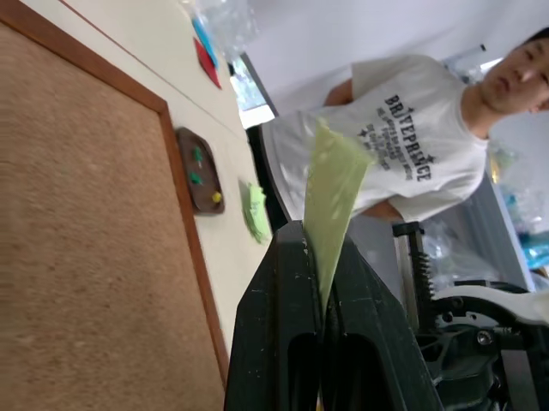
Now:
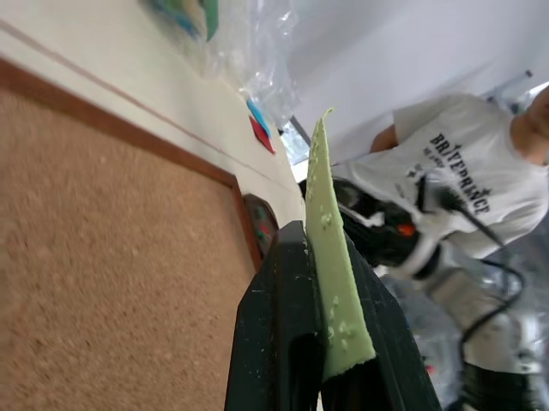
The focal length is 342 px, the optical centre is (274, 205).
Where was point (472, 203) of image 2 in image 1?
[416, 169]
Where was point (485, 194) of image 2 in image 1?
[429, 161]
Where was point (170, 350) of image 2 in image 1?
[33, 330]
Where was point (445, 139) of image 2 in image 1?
[400, 101]
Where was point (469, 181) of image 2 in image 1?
[417, 146]
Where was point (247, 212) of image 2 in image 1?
[179, 149]
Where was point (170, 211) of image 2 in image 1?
[55, 130]
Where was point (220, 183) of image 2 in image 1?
[144, 106]
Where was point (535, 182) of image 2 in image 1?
[475, 155]
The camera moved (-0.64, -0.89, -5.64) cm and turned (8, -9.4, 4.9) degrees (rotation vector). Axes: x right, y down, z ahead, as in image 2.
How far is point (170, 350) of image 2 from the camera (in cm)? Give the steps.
Match in image 1: (33, 330)
Lens distortion: small
Corrected for the turn = (33, 330) rotated by (-8, 9.4, -4.9) degrees = (110, 390)
Shift in x = 110 - 170 = -60 px
Pixels from centre = 110 - 274 = -164 px
Depth = (focal length · move right - pixels from centre · move ahead) / shift = (342 · (-0.64) - (-164) · (-5.64)) / (-60) = (-218.88 - 924.96) / (-60) = -1143.84 / (-60) = 19.1 cm
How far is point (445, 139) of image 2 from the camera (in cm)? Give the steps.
Match in image 1: (400, 101)
Lens distortion: small
Corrected for the turn = (400, 101) rotated by (-8, 9.4, -4.9) degrees = (454, 133)
Shift in x = 454 - 445 = 9 px, too small to triangulate
Depth by eye ≈ 92.6 cm
